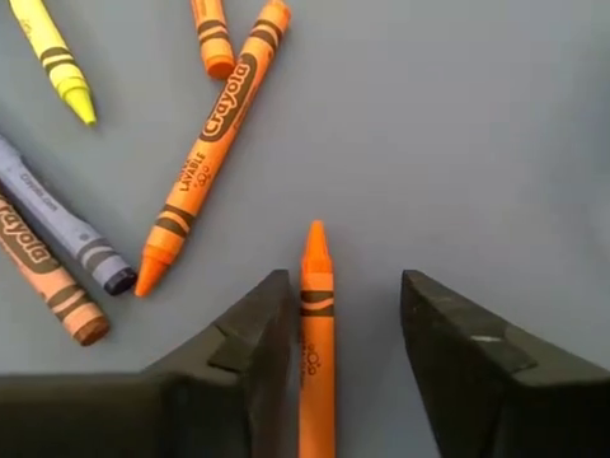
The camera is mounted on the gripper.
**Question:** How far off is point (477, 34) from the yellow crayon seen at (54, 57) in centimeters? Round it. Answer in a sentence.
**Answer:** The yellow crayon seen at (54, 57) and point (477, 34) are 13 centimetres apart.

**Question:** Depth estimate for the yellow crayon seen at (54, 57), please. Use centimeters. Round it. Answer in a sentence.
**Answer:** The distance from the camera to the yellow crayon seen at (54, 57) comes out to 12 centimetres.

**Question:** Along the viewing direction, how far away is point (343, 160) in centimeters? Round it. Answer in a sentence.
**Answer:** Judging by eye, point (343, 160) is 12 centimetres from the camera.

